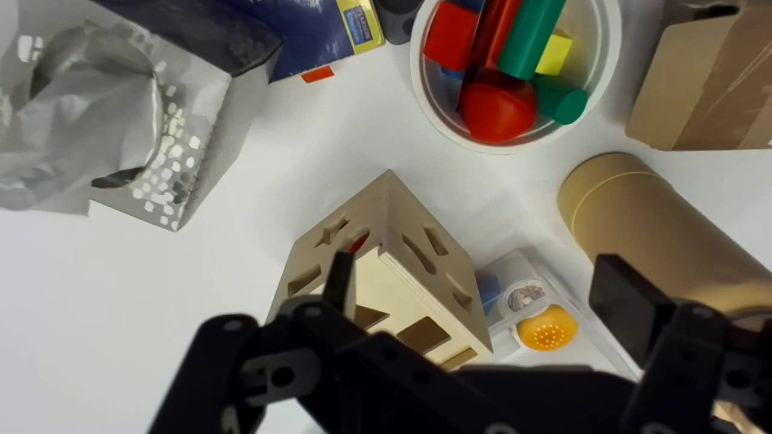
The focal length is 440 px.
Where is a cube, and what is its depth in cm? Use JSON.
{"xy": [392, 284], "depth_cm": 35.0}
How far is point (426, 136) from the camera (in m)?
0.422
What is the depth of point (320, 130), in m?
0.419
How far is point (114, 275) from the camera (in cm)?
50.4
